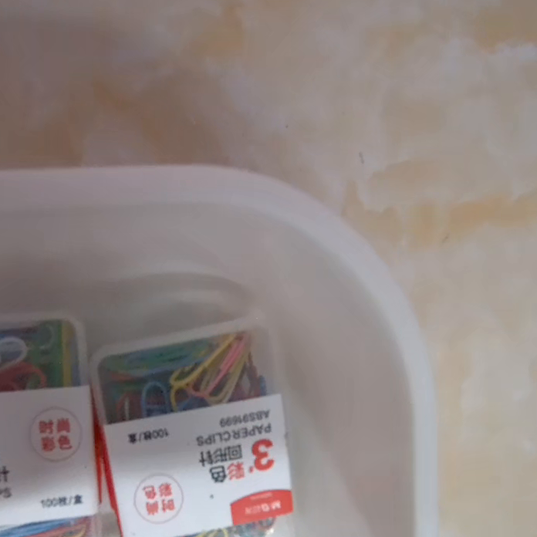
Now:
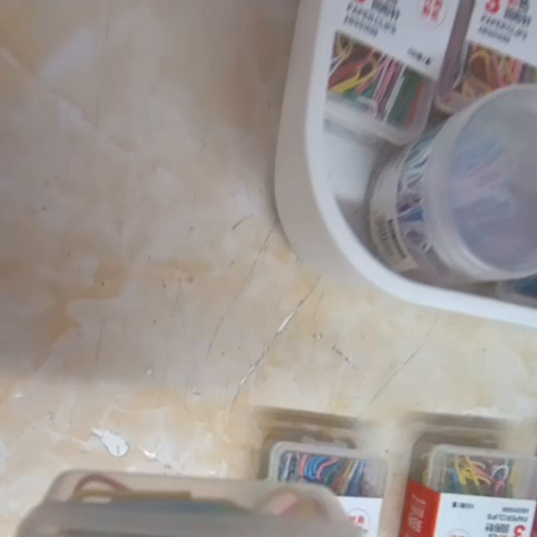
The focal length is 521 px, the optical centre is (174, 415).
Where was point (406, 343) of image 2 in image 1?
out of view
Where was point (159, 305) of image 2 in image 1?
out of view
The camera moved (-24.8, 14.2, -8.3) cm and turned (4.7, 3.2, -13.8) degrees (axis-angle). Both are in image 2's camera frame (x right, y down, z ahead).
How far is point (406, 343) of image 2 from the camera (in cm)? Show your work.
Match in image 1: out of view, so can't triangulate
Depth ≈ 24.1 cm
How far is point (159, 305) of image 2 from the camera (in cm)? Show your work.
Match in image 1: out of view, so can't triangulate
Depth ≈ 21.9 cm
